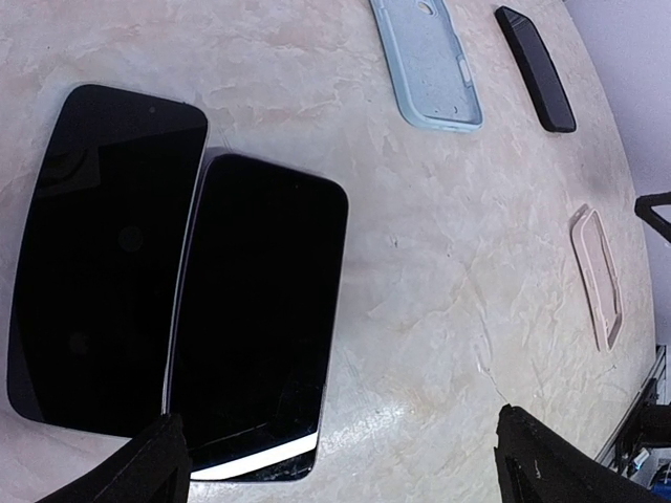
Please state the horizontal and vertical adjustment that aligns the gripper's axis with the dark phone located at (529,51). Right by 207 mm and up by 139 mm.
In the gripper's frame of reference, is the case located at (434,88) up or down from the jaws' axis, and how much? Up by 86 mm.
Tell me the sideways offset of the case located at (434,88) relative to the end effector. Right by 69 mm.
